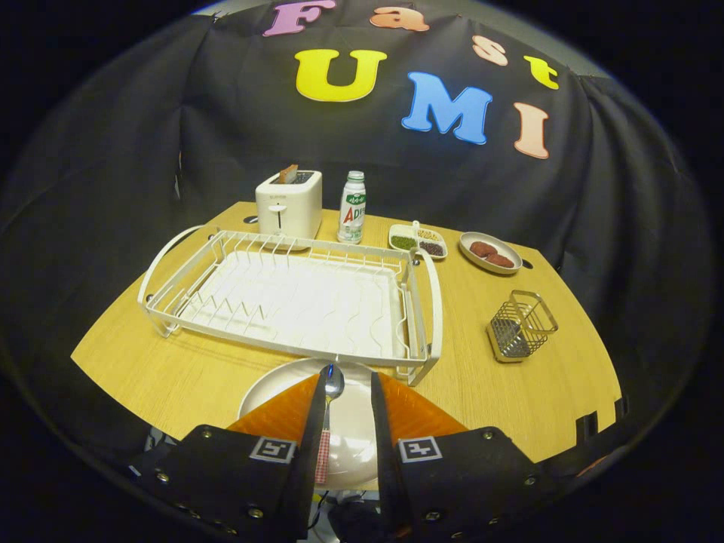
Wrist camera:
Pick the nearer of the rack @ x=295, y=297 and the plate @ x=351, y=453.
The plate
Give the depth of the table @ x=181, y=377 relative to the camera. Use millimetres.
240 mm
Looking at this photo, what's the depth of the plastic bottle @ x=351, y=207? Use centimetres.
53.0 cm
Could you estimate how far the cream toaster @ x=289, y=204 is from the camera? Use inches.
18.3 in
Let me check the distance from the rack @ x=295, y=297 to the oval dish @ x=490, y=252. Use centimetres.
53.4 cm
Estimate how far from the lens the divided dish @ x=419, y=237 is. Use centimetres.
64.8 cm
